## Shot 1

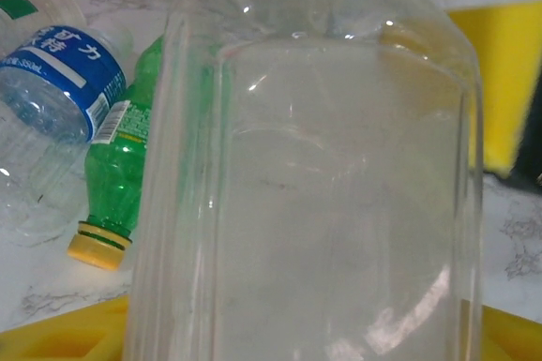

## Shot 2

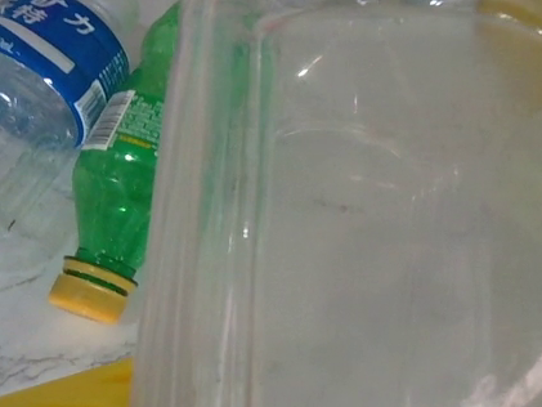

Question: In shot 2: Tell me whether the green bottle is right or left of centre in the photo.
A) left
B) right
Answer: A

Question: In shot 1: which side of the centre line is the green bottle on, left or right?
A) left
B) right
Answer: A

